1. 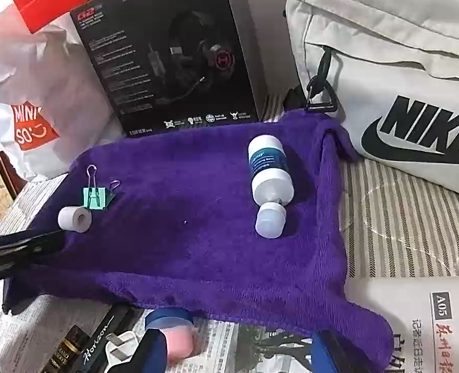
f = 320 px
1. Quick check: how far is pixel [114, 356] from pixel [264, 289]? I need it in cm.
11.2 cm
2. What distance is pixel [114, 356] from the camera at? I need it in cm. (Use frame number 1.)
18.2 cm
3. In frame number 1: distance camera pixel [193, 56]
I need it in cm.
37.5 cm
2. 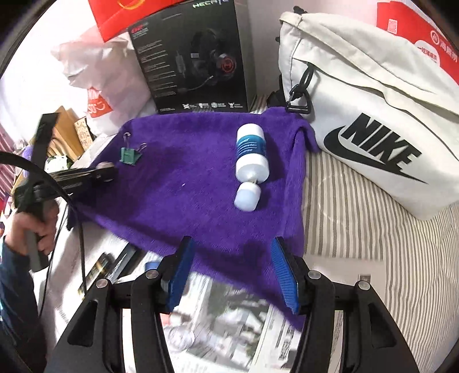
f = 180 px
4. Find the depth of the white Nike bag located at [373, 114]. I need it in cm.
12.4 cm
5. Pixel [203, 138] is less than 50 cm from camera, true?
yes
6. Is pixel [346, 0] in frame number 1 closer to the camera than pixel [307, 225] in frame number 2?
no
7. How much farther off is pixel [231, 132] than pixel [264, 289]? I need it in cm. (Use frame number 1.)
16.9 cm
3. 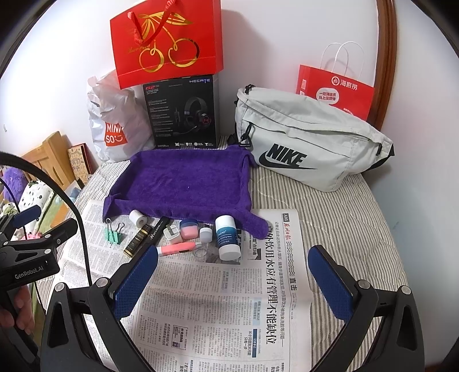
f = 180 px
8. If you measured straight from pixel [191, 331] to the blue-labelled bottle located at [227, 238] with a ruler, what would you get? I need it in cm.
16.5 cm
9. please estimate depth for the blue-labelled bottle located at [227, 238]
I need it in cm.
28.2 cm
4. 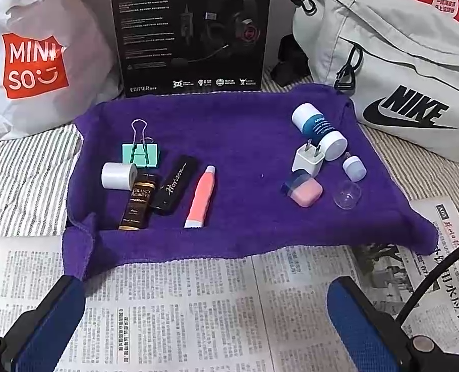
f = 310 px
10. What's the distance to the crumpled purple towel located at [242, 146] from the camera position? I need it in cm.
37.3 cm
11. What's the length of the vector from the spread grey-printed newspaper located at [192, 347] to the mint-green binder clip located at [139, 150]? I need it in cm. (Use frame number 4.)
21.6 cm
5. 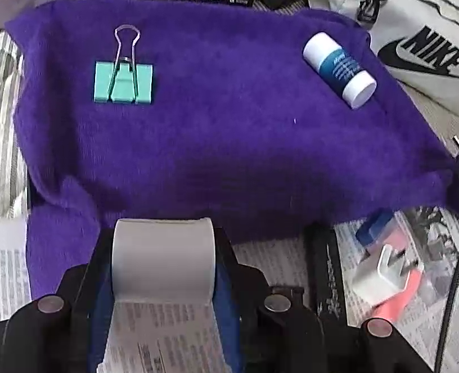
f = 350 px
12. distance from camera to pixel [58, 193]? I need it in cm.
14.7 cm
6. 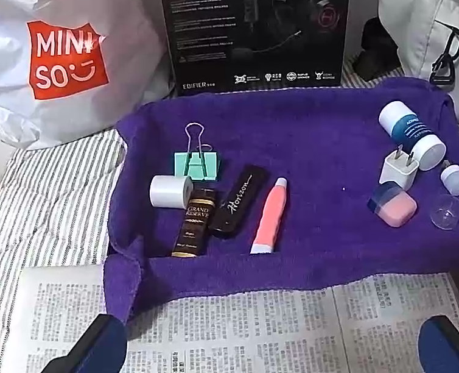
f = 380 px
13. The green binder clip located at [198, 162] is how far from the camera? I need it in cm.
35.0 cm
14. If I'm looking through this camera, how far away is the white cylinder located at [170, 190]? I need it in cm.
31.6 cm
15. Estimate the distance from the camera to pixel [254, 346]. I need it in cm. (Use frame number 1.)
19.3 cm
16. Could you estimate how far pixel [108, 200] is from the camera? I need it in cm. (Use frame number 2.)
22.3 cm
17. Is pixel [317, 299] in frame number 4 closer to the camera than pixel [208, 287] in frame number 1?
no
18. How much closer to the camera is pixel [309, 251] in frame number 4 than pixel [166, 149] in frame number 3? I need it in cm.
18.7 cm
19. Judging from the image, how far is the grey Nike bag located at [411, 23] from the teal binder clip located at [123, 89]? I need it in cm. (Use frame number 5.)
32.6 cm
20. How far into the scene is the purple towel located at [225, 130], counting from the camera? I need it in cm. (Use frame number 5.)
24.7 cm
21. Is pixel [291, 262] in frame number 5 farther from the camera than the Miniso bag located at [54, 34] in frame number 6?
no
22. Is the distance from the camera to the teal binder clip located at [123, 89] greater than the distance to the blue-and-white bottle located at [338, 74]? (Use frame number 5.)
no
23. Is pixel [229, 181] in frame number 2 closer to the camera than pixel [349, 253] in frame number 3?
yes
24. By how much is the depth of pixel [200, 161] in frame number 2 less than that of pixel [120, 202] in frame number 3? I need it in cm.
9.9 cm
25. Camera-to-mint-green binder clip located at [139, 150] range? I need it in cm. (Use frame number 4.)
33.7 cm
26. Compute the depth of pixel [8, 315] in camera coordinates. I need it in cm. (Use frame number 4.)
21.3 cm
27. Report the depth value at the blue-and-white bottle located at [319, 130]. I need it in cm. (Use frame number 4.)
35.5 cm
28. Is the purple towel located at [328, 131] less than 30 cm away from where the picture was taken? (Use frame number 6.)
no
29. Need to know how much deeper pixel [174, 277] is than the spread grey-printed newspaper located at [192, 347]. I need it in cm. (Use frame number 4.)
4.1 cm
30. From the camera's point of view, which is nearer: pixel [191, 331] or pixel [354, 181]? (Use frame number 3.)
pixel [191, 331]
